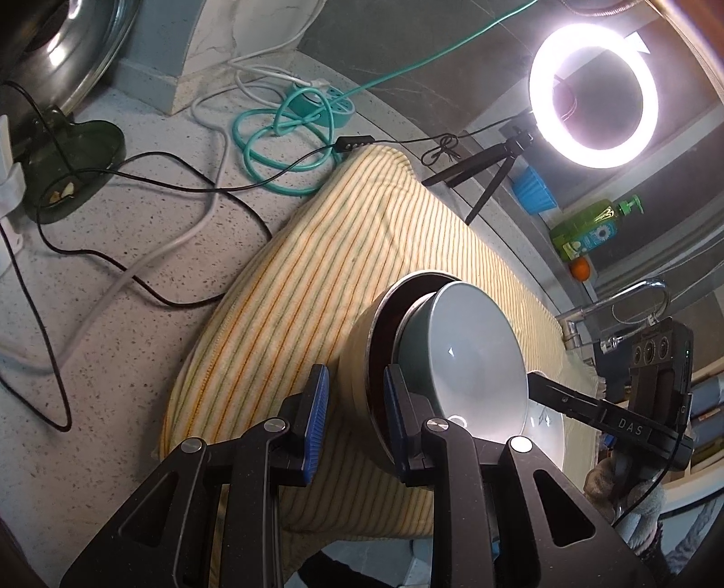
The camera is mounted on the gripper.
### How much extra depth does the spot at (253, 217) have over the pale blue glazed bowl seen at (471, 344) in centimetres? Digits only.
8.9

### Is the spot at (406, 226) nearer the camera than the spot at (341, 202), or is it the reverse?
spot at (341, 202)

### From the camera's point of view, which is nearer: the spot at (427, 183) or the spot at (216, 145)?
spot at (216, 145)

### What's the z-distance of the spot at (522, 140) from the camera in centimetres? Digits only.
33.0

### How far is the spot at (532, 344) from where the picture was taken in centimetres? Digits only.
38.7

